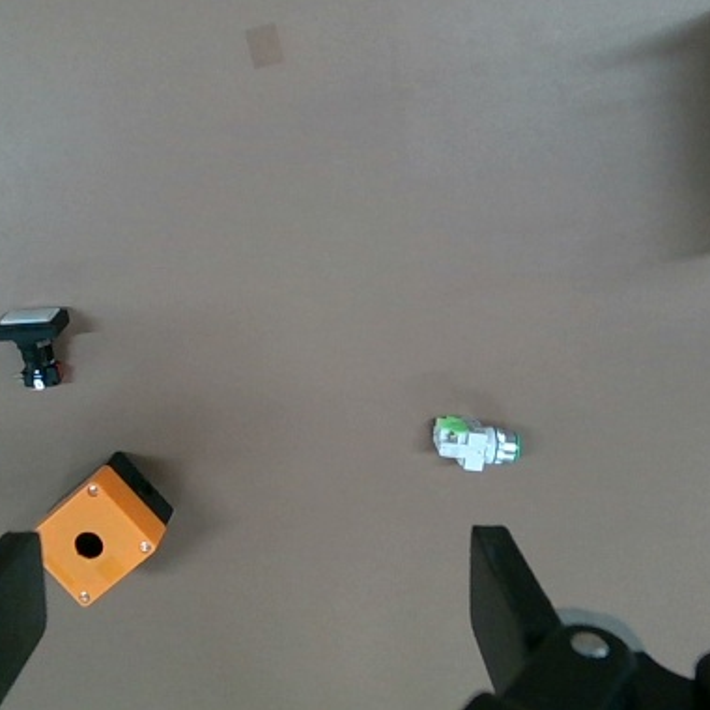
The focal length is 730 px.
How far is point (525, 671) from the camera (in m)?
0.10
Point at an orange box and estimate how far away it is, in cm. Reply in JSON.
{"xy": [107, 525], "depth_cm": 54.1}
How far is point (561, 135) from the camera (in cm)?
54.8
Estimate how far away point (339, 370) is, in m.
0.58
